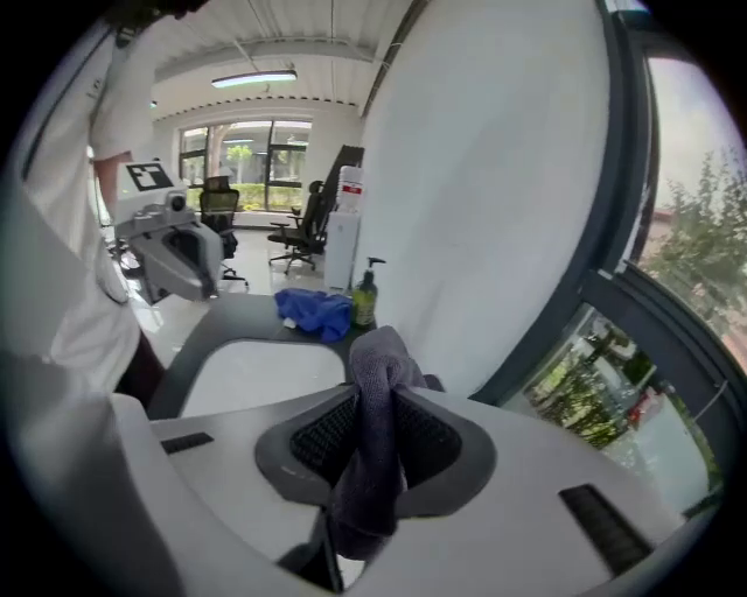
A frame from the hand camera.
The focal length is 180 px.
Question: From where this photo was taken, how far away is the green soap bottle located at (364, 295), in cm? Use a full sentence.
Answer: The estimated depth of the green soap bottle located at (364, 295) from the camera is 41.1 cm.

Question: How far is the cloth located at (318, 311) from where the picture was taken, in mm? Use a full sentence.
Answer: Relative to the camera, the cloth located at (318, 311) sits at a depth of 411 mm.

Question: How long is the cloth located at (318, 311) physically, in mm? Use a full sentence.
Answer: In real life, the cloth located at (318, 311) is about 180 mm long.

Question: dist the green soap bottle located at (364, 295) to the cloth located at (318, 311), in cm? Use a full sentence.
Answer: A string stretched from the green soap bottle located at (364, 295) to the cloth located at (318, 311) would measure 12.0 cm.

